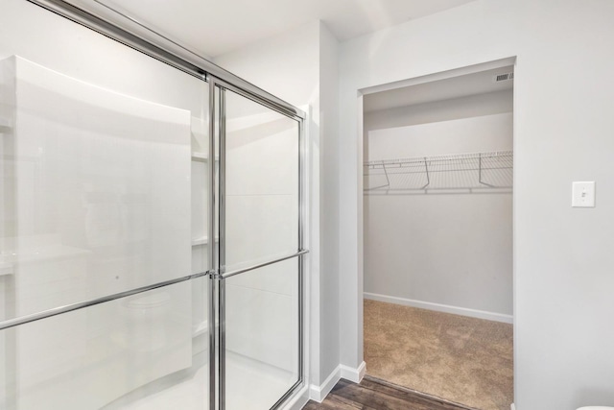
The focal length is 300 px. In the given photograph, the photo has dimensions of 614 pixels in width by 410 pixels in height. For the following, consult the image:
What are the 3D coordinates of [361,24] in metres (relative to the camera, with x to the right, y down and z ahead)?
(0.36, -1.18, 1.97)

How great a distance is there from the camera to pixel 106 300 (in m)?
1.08

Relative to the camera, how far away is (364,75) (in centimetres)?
208

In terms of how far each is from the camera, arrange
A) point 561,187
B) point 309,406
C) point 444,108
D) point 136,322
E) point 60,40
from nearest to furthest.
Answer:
point 60,40 < point 136,322 < point 561,187 < point 309,406 < point 444,108

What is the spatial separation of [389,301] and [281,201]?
8.17 ft

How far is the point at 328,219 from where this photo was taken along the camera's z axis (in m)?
2.04

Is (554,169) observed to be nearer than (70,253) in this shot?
No

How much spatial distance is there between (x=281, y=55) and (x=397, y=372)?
2.42 meters

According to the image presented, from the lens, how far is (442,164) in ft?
11.0

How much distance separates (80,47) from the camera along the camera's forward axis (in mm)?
1021

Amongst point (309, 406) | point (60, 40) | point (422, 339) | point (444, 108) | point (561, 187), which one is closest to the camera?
point (60, 40)

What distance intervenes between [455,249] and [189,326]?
2.90 m

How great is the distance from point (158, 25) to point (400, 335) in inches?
125

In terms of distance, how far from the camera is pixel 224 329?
1429 mm

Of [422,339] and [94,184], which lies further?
[422,339]

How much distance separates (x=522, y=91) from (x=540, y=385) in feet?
5.12

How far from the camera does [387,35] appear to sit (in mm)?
2004

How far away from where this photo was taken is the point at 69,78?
1.06 m

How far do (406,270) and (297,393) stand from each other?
84.5 inches

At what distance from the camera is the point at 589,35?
58.4 inches

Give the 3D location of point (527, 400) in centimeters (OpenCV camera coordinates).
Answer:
(118, 105, 161)

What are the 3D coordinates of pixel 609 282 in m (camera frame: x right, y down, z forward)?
(1.48, 0.38, 1.47)

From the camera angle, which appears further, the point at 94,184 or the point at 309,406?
the point at 309,406
